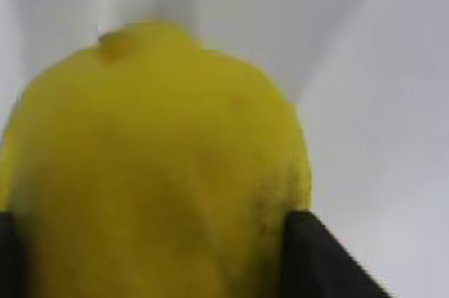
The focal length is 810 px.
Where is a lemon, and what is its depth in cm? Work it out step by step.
Position in the image: (148, 177)
Edge pixels: (28, 269), (280, 229)
Apparent size = sqrt((280 - 28)^2 + (269 - 229)^2) = 255 px
Physical size: about 3.5 cm
Depth = focal length * physical size / apparent size = 810 * 3.5 / 255 = 11.1 cm
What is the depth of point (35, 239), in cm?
10.8
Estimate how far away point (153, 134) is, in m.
0.11
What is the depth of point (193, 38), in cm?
14.1
